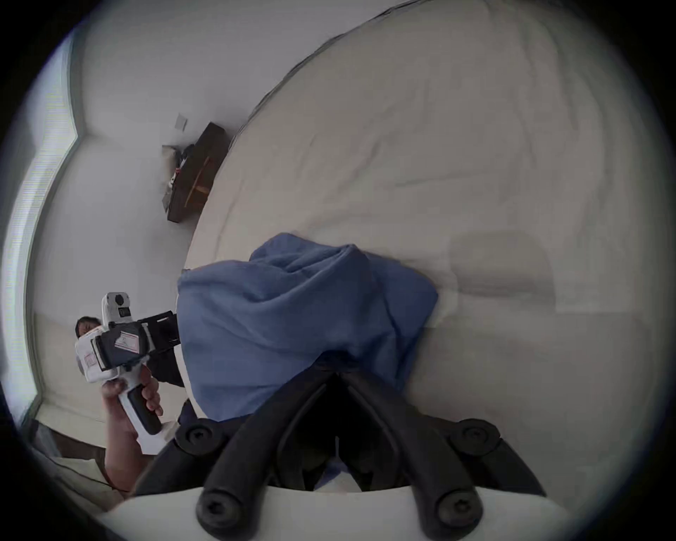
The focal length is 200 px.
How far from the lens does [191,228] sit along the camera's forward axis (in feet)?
5.854

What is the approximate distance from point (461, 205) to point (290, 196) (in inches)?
6.88

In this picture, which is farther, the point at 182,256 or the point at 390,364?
the point at 182,256

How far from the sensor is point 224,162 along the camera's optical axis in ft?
2.707

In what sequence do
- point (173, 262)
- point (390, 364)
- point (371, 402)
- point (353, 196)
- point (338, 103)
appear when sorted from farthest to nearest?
point (173, 262)
point (338, 103)
point (353, 196)
point (390, 364)
point (371, 402)

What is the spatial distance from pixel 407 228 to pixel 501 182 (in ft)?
0.206

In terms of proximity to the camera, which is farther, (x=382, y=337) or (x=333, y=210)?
(x=333, y=210)

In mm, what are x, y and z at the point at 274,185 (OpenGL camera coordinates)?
(-86, 116, -248)

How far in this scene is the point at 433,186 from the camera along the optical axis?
0.104 metres

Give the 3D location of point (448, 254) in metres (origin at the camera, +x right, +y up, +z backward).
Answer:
(0.056, 0.009, -0.092)

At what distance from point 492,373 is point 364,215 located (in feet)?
0.394

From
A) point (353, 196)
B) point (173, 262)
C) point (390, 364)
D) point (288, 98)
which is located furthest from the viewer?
point (173, 262)

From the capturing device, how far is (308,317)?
0.106 meters

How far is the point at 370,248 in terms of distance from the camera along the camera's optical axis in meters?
0.126

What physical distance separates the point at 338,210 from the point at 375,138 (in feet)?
0.240

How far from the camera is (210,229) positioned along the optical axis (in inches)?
19.40

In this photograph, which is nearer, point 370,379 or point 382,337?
point 370,379

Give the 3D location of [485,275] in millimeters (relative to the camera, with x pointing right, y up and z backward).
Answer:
(70, -2, -78)

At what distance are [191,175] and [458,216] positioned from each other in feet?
5.083

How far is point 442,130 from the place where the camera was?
105 millimetres

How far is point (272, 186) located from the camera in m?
0.253

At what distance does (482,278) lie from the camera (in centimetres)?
7.9
